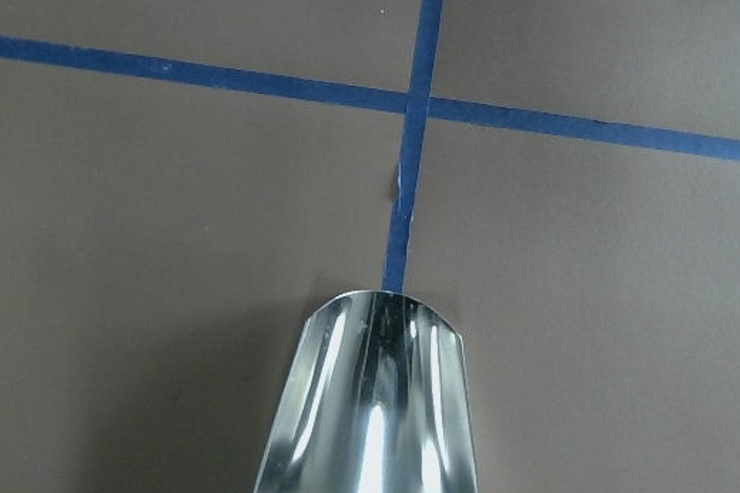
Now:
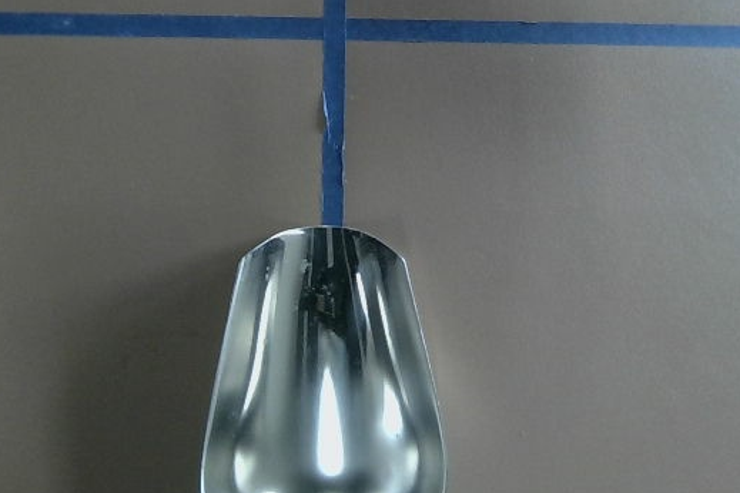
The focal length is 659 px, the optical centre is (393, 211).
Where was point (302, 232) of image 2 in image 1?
[365, 295]
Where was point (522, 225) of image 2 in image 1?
[572, 313]
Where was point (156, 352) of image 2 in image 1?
[208, 391]
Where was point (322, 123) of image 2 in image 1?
[394, 192]
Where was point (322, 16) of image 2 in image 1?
[408, 92]
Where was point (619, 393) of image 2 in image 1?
[644, 485]
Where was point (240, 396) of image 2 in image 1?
[290, 447]
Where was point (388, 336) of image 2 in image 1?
[436, 406]
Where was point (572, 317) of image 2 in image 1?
[609, 406]
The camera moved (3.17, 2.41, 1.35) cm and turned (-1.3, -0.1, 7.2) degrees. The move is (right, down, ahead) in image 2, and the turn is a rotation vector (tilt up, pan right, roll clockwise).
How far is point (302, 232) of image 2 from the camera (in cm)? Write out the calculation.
Match in image 1: (365, 295)
Lens distortion: small
With the camera's turn undone = (365, 295) rotated by (1.3, 0.1, -7.2) degrees = (376, 283)
Shift in x = 376 - 302 = 74 px
Pixels from centre = 376 - 393 = -17 px
Depth = (focal length * move right - pixels from centre * move ahead) / shift = (659 * 3.17 - (-17) * 1.35) / 74 = (2089.03 - (-22.95)) / 74 = 2111.98 / 74 = 28.5 cm
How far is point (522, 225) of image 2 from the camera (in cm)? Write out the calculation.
Match in image 1: (572, 313)
Lens distortion: small
With the camera's turn undone = (572, 313) rotated by (1.3, 0.1, -7.2) degrees = (583, 275)
Shift in x = 583 - 522 = 61 px
Pixels from centre = 583 - 393 = 190 px
Depth = (focal length * move right - pixels from centre * move ahead) / shift = (659 * 3.17 - 190 * 1.35) / 61 = (2089.03 - 256.5) / 61 = 1832.53 / 61 = 30.0 cm
